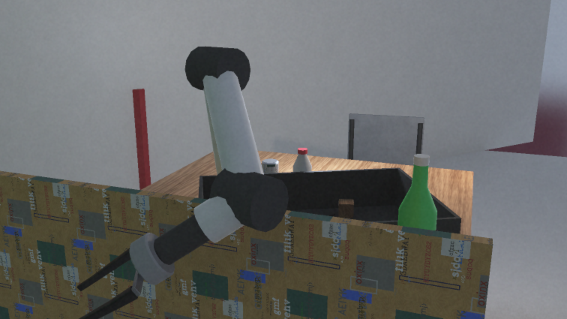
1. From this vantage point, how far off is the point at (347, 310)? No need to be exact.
approx. 0.8 m
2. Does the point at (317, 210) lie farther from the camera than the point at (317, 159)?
no
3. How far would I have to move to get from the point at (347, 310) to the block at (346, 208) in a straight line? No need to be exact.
approx. 0.7 m
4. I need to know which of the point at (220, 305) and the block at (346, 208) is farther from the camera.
the block at (346, 208)
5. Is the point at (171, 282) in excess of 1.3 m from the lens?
no
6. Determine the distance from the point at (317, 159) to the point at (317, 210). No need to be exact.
approx. 0.6 m
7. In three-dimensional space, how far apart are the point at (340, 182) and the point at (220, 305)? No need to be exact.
approx. 0.8 m
